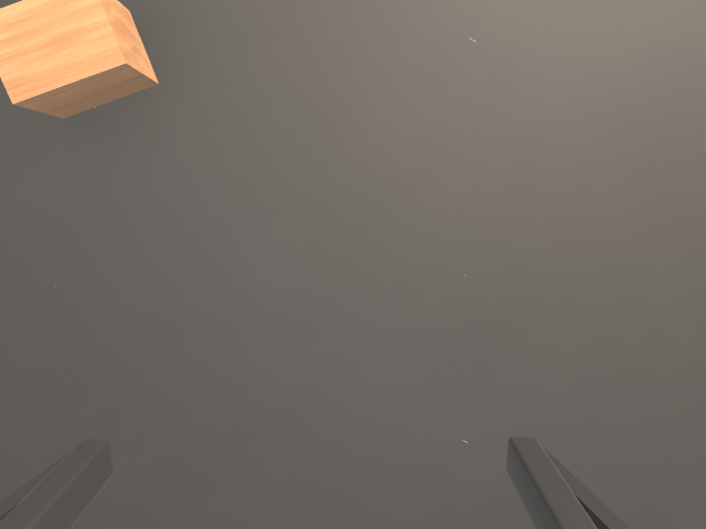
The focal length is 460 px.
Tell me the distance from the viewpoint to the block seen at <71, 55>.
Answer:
About 184 millimetres
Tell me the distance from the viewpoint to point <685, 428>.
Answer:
About 258 millimetres
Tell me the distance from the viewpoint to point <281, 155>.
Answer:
About 227 millimetres
